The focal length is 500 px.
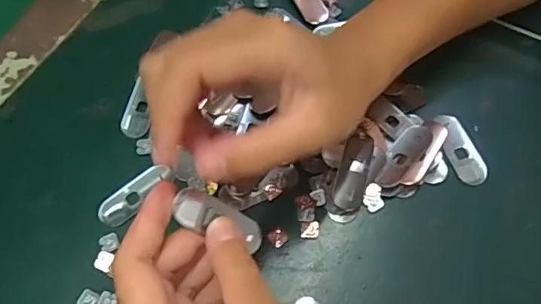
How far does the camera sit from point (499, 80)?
339 millimetres

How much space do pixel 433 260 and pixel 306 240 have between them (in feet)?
0.239

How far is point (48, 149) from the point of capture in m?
0.319

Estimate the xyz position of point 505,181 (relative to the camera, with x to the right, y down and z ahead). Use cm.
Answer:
(14.4, 1.8, 30.7)

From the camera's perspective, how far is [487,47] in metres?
0.353

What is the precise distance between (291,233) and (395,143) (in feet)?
0.288

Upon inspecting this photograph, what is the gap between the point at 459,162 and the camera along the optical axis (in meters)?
0.314

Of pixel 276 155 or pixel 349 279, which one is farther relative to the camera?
pixel 349 279

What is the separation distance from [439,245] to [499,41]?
16.1 cm

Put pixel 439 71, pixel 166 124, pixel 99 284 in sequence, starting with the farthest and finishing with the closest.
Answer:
pixel 439 71 → pixel 99 284 → pixel 166 124

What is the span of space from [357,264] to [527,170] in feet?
0.404

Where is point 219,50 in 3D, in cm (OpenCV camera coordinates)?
(-2.0, -4.1, 20.2)

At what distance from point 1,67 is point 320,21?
9.01 inches

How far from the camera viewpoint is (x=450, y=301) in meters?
0.275

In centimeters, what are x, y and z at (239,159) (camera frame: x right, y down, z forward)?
(-1.3, 0.3, 21.6)

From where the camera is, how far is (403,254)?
28.8cm

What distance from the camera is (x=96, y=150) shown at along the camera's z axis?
320mm

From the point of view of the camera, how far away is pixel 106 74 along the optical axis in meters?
0.346

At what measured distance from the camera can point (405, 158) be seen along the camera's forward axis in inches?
12.12

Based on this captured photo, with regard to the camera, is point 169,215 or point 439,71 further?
point 439,71

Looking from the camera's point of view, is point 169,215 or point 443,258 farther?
point 443,258

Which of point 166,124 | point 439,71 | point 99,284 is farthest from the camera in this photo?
point 439,71

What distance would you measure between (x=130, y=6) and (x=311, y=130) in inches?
8.75
